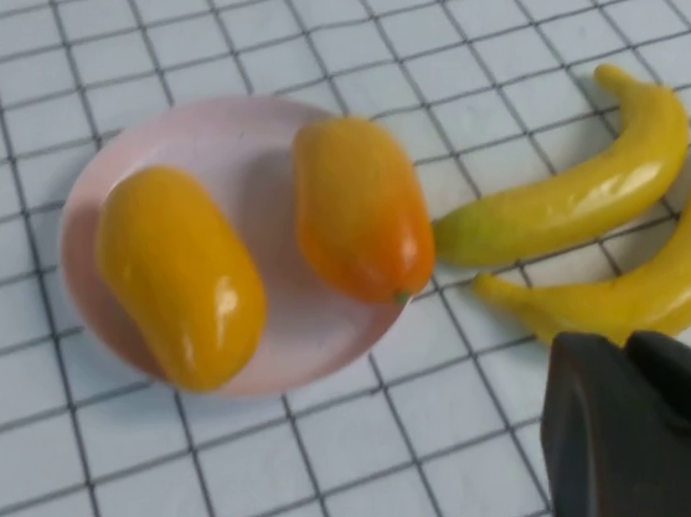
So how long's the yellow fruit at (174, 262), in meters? 0.105 m
